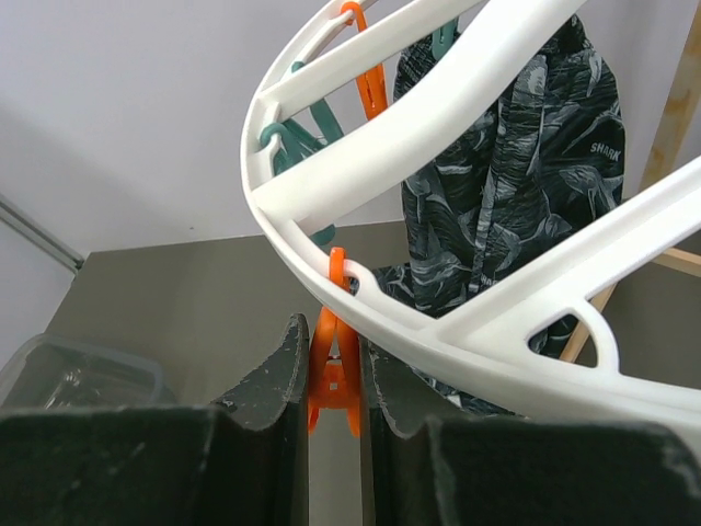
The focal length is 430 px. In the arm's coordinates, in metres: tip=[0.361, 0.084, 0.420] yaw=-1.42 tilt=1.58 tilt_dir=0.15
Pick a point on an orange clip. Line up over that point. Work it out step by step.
Orange clip: pixel (370, 82)
Where the gripper would land: (339, 324)
Gap right in the image ≈ 0.019 m
Gap up in the image ≈ 0.132 m
Image right, in the arm's axes = (cos(yaw), sin(yaw)) = (cos(-1.42), sin(-1.42)) = (0.150, -0.989)
Image up, in the arm's axes = (-sin(yaw), cos(yaw)) = (0.989, 0.150)
Move = gap right · image right + gap up · image up = 0.019 · (0.150, -0.989) + 0.132 · (0.989, 0.150) = (0.133, 0.001) m
New position = tip + move = (0.361, 0.084) + (0.133, 0.001) = (0.494, 0.085) m
Distance to move = √(0.133² + 0.001²) = 0.133 m
Lined up already (within 0.02 m)? 0.133 ≥ 0.02, so no
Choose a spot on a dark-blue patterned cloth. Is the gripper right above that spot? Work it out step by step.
Dark-blue patterned cloth: pixel (533, 170)
Where the gripper would land: (339, 324)
Gap right in the image ≈ 0.116 m
Gap up in the image ≈ 0.182 m
Image right, in the arm's axes = (cos(yaw), sin(yaw)) = (cos(-1.42), sin(-1.42)) = (0.150, -0.989)
Image up, in the arm's axes = (-sin(yaw), cos(yaw)) = (0.989, 0.150)
Move = gap right · image right + gap up · image up = 0.116 · (0.150, -0.989) + 0.182 · (0.989, 0.150) = (0.197, -0.087) m
New position = tip + move = (0.361, 0.084) + (0.197, -0.087) = (0.558, -0.003) m
Distance to move = √(0.197² + (-0.087)²) = 0.215 m
Lined up (within 0.02 m)? 0.215 ≥ 0.02, so no
